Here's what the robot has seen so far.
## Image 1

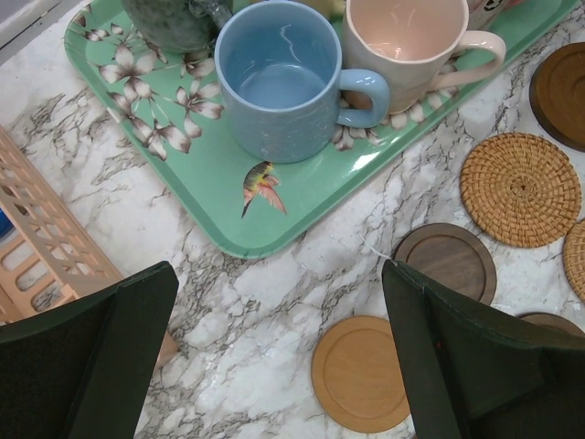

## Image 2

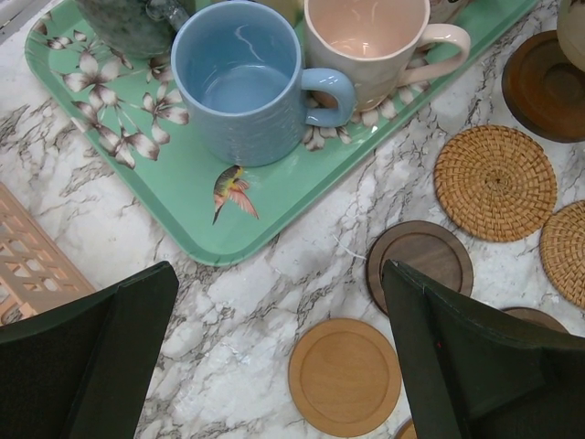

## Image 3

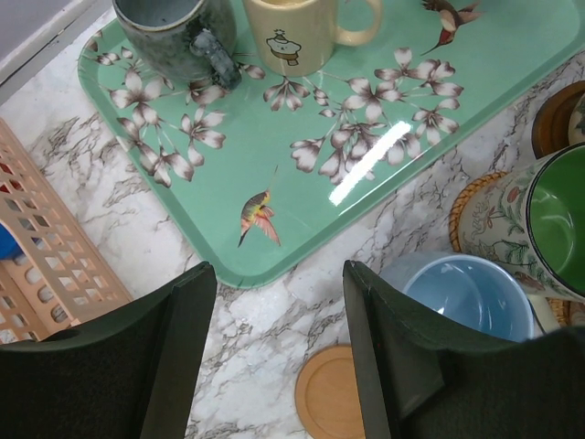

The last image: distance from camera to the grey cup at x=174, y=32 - 11in.
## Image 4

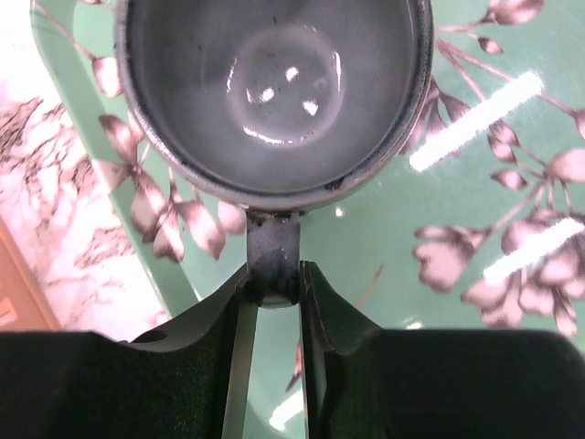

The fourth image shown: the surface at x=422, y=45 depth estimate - 4in.
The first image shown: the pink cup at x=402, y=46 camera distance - 12in.
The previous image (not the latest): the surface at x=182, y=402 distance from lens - 4in.
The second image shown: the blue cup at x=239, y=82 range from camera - 13in.
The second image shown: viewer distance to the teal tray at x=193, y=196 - 12in.
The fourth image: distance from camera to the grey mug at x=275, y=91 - 5in.
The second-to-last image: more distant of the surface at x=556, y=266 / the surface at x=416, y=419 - The surface at x=556, y=266.
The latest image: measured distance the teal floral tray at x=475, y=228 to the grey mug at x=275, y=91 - 4in.
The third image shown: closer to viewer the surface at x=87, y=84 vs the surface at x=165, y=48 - The surface at x=165, y=48.
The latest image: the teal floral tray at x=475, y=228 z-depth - 7in.
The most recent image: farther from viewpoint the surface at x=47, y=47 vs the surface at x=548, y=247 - The surface at x=47, y=47.
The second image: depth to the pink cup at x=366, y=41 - 12in.
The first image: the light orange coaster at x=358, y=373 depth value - 11in.
